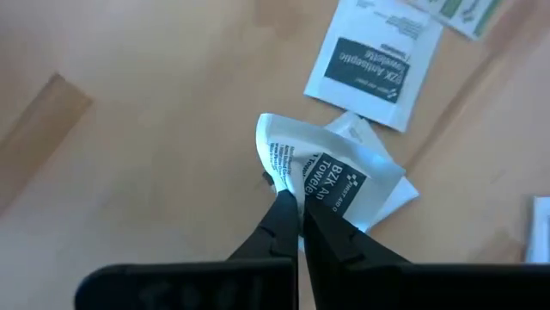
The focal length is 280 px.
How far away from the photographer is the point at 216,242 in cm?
14.0

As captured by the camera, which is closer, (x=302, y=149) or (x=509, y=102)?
(x=302, y=149)

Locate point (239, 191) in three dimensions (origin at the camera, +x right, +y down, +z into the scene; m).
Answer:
(-0.019, 0.017, 0.138)

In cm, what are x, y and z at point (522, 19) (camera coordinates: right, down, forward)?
(12.1, -6.8, 13.6)

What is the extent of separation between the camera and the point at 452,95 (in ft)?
0.452

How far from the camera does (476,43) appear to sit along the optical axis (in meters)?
0.136

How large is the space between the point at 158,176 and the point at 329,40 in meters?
0.106

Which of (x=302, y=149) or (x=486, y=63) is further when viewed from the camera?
(x=486, y=63)

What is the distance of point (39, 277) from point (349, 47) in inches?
7.52

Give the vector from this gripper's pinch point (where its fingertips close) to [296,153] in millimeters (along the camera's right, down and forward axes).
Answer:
(-2, -21, 2)

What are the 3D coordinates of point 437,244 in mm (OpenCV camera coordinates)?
(83, 45, 143)

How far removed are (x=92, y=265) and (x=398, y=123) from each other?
0.168 metres

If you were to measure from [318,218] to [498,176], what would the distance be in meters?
0.117

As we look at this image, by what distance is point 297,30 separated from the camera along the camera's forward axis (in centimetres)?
13.4

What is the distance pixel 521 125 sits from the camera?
14.0 cm

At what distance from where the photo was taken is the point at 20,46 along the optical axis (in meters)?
0.130

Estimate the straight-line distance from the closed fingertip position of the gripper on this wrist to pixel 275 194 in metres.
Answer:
0.031

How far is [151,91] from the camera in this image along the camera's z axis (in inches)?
5.27

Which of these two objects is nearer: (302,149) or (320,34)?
(302,149)

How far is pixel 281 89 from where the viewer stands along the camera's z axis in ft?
0.444

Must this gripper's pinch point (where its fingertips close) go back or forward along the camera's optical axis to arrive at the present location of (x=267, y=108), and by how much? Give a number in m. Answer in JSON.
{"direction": "forward", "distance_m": 0.026}

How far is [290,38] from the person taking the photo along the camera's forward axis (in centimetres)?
13.4

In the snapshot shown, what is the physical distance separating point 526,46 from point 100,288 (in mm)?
193

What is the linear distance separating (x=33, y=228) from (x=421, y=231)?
0.195m

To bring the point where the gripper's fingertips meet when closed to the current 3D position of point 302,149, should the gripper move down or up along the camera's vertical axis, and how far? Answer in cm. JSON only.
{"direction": "up", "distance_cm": 2.2}
